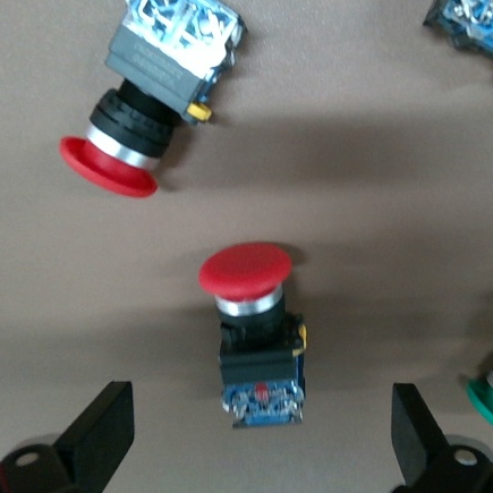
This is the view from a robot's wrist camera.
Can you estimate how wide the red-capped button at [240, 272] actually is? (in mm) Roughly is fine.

38 mm

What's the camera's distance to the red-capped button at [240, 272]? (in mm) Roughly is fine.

181 mm

